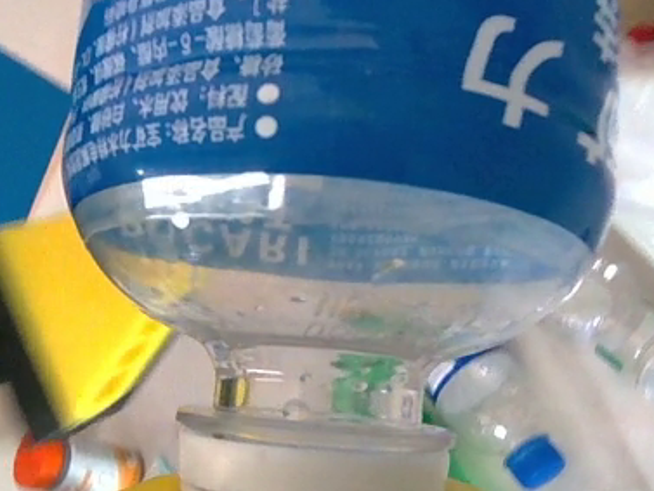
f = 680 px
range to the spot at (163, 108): 6.1 cm.
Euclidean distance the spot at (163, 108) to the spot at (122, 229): 1.2 cm.
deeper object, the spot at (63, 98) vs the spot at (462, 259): The spot at (63, 98).
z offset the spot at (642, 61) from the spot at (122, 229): 8.3 cm.
